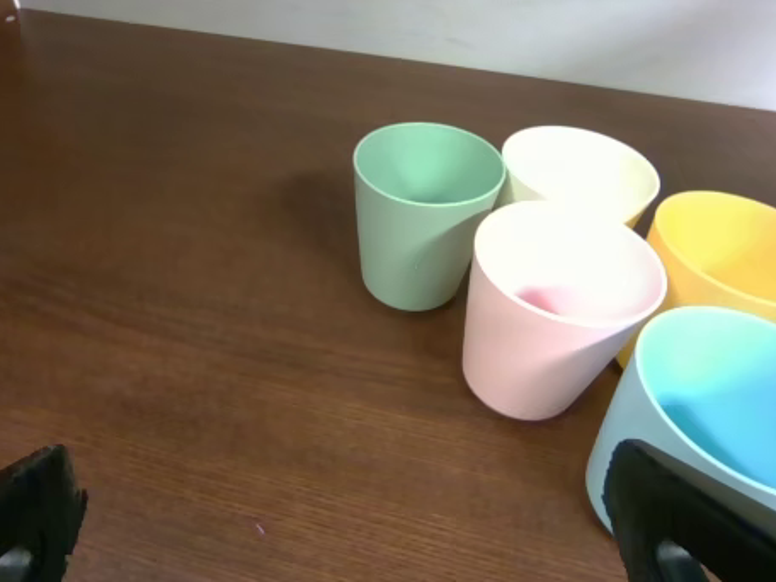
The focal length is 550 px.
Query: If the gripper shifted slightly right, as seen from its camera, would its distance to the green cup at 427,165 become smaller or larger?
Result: Smaller.
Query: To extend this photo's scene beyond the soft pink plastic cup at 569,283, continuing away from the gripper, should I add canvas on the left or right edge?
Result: Right.
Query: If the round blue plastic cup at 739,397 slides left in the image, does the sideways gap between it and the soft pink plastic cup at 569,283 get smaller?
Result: Yes.
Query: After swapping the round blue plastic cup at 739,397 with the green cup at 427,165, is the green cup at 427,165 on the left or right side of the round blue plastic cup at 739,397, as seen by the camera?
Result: Right.
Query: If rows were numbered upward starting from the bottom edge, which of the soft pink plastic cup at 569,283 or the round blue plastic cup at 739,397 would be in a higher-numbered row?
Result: The soft pink plastic cup.
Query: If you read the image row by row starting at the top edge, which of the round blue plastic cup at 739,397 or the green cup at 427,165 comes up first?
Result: The green cup.
